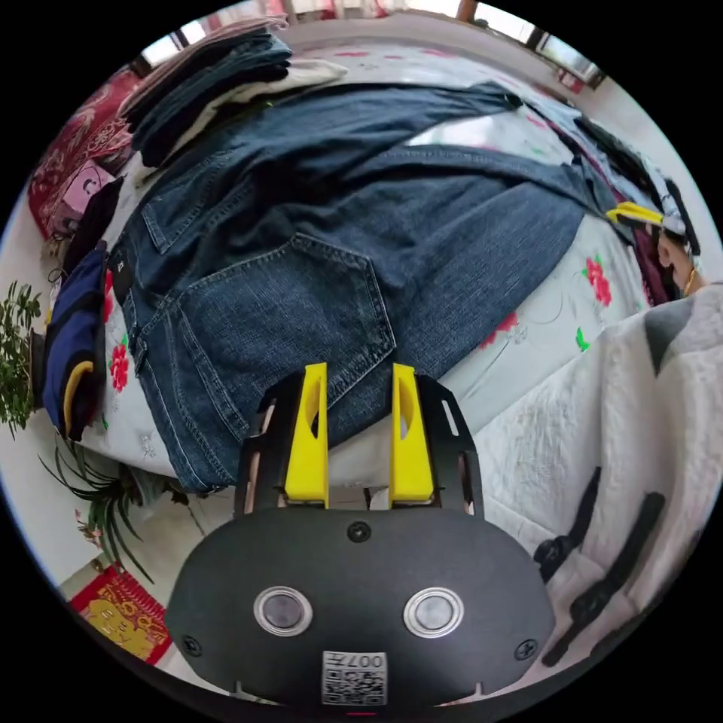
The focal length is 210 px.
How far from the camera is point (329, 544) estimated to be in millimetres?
43

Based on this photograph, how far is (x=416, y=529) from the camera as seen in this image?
4.6 centimetres

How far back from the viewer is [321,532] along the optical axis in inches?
1.79
